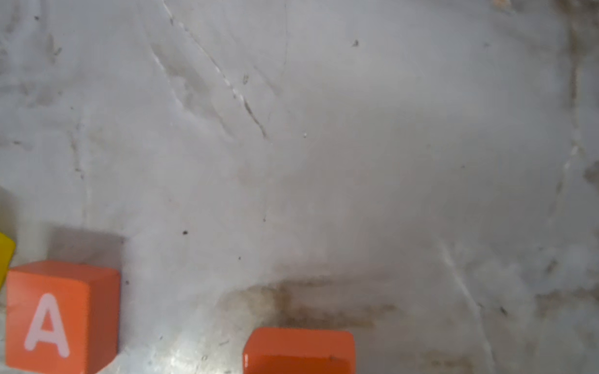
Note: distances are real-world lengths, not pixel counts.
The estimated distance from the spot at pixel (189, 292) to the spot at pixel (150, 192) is 34 mm.
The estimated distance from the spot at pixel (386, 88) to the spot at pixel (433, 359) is 79 mm.
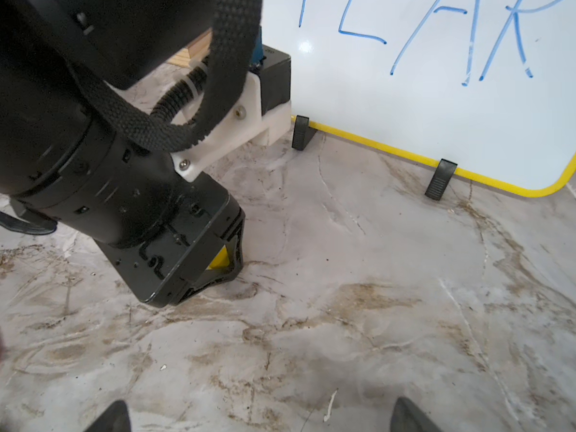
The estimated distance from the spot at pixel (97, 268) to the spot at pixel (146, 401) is 116 mm.
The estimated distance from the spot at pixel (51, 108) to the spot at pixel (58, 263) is 211 mm.
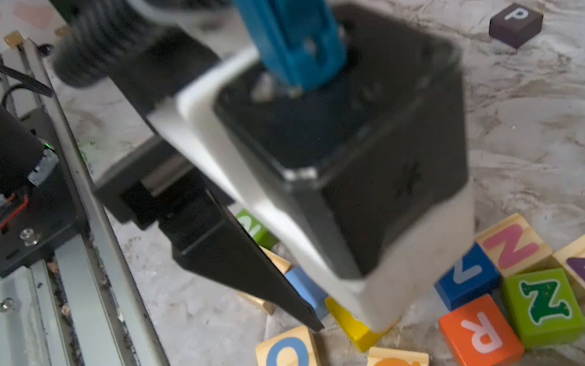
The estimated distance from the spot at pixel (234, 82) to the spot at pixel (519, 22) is 322 mm.
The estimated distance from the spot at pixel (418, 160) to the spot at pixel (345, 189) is 13 mm.
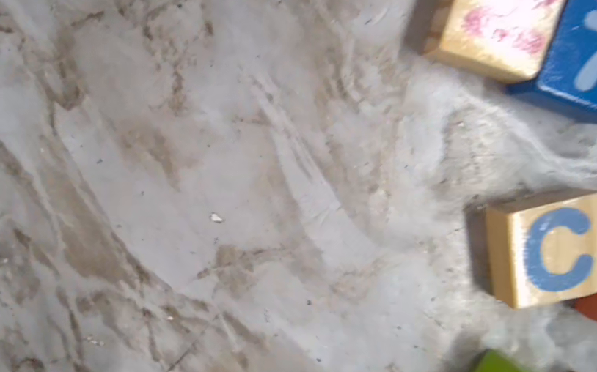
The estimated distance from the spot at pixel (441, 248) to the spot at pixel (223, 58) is 93 mm.
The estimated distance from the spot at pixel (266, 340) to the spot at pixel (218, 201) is 49 mm.
